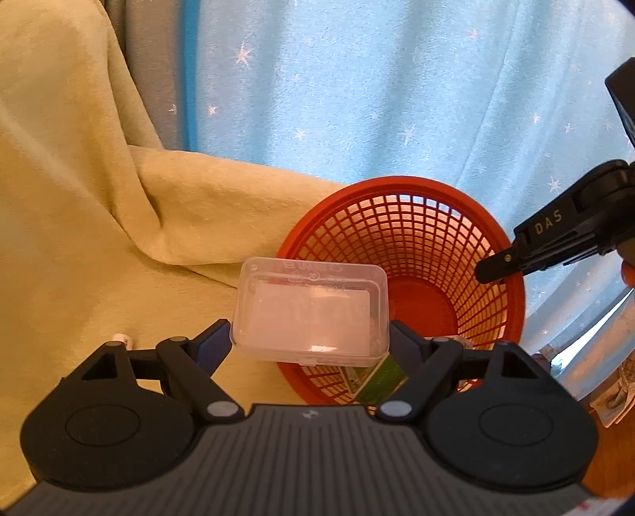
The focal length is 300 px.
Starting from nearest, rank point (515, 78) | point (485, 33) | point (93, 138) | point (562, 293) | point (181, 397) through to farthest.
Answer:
point (181, 397) < point (93, 138) < point (485, 33) < point (515, 78) < point (562, 293)

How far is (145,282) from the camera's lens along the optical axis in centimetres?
37.6

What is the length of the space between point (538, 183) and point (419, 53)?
31.8 cm

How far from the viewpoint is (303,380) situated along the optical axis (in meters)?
0.216

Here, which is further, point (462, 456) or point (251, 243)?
point (251, 243)

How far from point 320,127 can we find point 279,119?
0.057 m

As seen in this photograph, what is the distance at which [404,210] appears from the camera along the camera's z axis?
11.07 inches

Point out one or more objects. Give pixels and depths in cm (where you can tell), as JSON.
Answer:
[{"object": "yellow-green blanket", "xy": [99, 222], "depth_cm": 29.3}, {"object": "clear plastic box", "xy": [310, 313]}, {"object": "red-orange mesh basket", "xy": [401, 187]}]

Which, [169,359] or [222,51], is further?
[222,51]

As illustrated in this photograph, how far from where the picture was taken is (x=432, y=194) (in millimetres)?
238

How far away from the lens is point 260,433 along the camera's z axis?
5.4 centimetres

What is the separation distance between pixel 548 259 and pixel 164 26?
0.504 meters

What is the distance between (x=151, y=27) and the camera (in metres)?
0.279

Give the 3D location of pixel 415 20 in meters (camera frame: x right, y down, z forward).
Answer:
(0.130, -0.298, 0.279)

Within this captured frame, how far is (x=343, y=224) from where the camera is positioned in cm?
30.3

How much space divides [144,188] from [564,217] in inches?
16.43

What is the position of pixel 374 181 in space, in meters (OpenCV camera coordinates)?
(0.055, -0.067, 0.261)

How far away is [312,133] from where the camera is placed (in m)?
0.397
